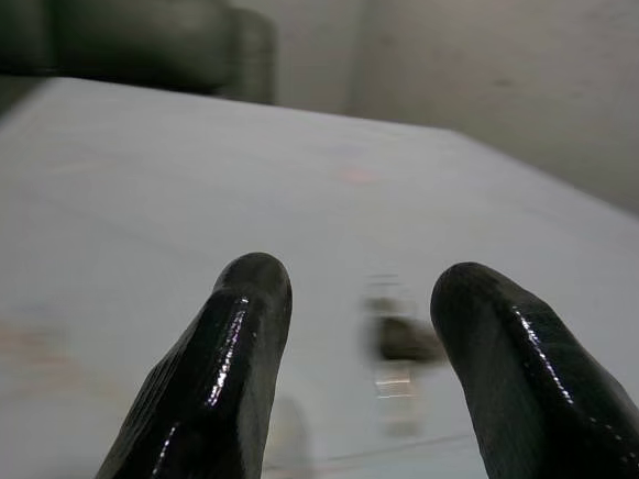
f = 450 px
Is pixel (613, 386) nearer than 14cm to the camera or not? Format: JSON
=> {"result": true}
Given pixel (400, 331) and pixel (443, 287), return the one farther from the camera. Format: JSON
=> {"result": "pixel (400, 331)"}
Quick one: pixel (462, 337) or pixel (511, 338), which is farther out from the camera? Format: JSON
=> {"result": "pixel (462, 337)"}
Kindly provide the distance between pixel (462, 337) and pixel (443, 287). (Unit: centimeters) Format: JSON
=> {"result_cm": 1.3}
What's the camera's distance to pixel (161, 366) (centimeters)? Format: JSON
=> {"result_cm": 6.6}
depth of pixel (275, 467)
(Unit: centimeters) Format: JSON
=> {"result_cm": 18.0}
